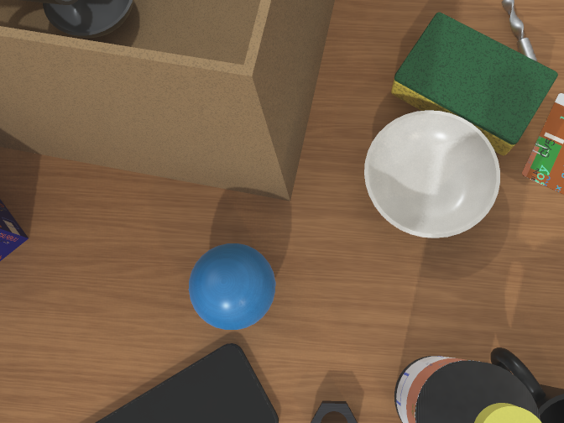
[INFO] sensor-to-point at (211,237) distance: 17.8 inches
[INFO] sensor-to-ball at (232,286) distance: 14.7 inches
[INFO] sensor-to-bowl at (432,174) distance: 17.4 inches
[INFO] sensor-to-point at (215,15) distance: 19.8 inches
[INFO] sensor-to-point at (404,133) distance: 17.4 inches
[INFO] sensor-to-point at (451,127) distance: 17.1 inches
[INFO] distance from the ball at (232,286) to the point at (251,84): 6.7 inches
